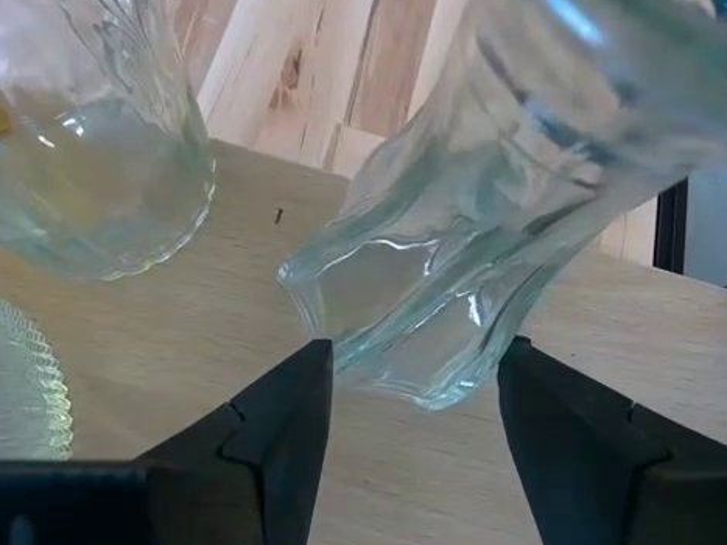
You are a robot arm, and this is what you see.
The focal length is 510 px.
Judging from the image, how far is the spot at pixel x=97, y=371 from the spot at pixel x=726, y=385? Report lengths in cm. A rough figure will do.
19cm

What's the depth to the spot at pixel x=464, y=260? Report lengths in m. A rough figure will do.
0.14m

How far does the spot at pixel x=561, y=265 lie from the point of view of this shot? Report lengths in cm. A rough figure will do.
15cm

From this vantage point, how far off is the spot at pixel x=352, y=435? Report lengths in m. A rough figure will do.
0.14m

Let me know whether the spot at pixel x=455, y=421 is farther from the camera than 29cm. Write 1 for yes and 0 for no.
0

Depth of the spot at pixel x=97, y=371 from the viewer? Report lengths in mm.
136mm

